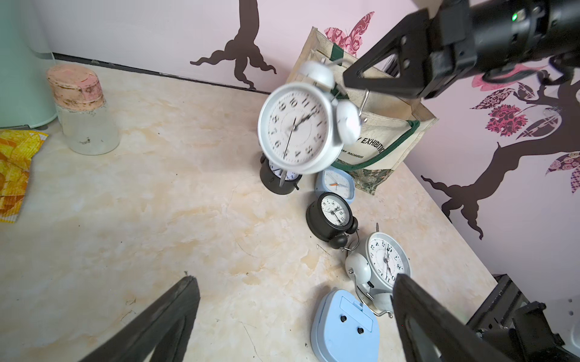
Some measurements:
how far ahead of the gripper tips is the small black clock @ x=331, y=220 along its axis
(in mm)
255

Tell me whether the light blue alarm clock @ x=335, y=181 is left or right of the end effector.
right

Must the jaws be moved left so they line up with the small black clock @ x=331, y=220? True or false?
false

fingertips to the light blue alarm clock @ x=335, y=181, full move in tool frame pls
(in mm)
104 right, 148 down, 363 forward

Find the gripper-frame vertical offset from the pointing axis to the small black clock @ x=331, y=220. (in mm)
171 down

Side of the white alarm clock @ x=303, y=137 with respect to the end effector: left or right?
right

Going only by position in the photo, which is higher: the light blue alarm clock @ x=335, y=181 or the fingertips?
the light blue alarm clock @ x=335, y=181

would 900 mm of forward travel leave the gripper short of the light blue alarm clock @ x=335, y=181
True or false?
false

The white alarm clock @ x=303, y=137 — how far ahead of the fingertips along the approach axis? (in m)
0.186

